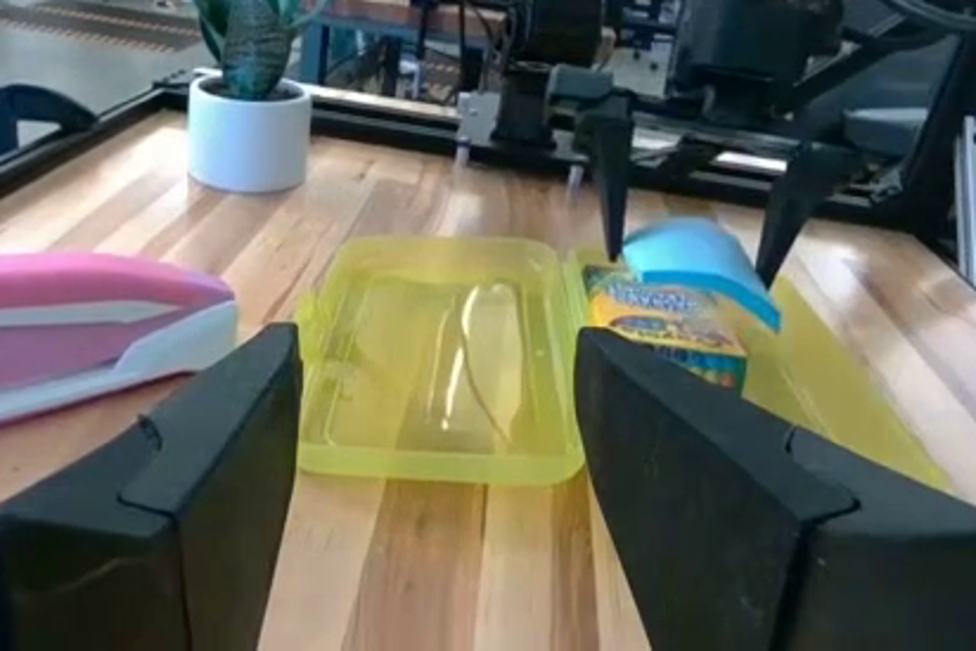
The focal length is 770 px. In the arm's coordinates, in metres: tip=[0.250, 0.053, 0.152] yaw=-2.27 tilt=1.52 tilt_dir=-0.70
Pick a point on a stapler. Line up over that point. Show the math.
Stapler: pixel (15, 332)
Where the gripper would land: below the image
Gap right in the image ~ -0.153 m
Gap up in the image ~ 0.182 m
Image right, in the arm's axes = (cos(yaw), sin(yaw)) = (cos(-2.27), sin(-2.27)) = (-0.644, -0.765)
Image up, in the arm's axes = (-sin(yaw), cos(yaw)) = (0.765, -0.644)
Move = gap right * image right + gap up * image up = -0.153 * (-0.644, -0.765) + 0.182 * (0.765, -0.644) = (0.238, 0.000) m
Target = tip + move = (0.250, 0.053) + (0.238, 0.000) = (0.488, 0.053) m
Length of the move = sqrt(0.238**2 + 0.000**2) = 0.238 m
Lined up before moving (within 0.02 m)? 0.238 >= 0.02, so no
